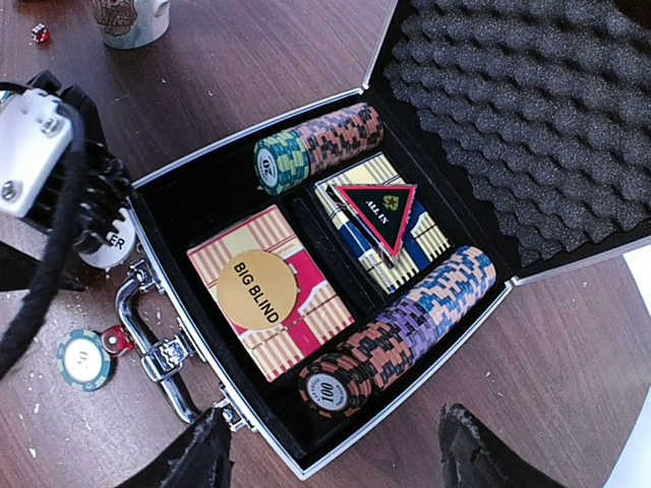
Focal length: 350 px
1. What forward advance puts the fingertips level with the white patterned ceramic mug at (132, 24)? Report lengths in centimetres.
23.3 cm ahead.
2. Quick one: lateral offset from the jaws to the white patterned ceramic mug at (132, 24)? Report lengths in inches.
7.2 in to the left, more or less.
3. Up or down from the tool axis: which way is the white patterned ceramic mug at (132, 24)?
Go up.
